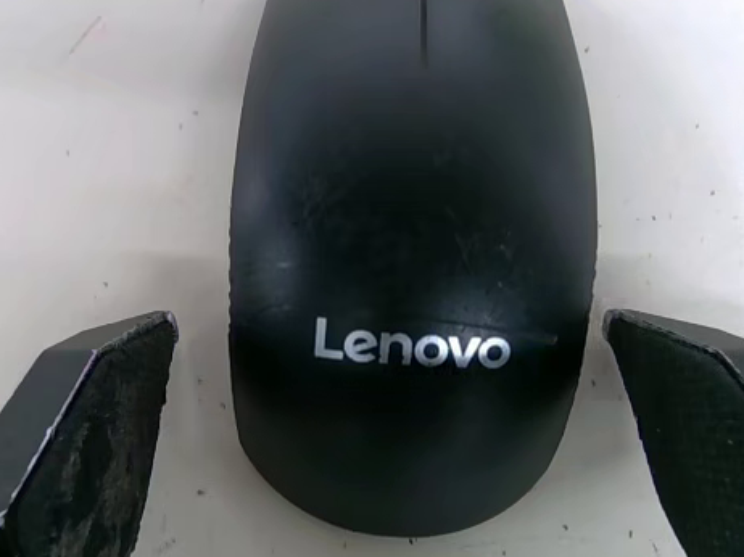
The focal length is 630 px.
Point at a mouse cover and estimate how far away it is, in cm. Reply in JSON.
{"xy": [409, 219], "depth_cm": 8.7}
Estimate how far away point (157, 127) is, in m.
0.122
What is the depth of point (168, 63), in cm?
12.5
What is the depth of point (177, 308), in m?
0.110
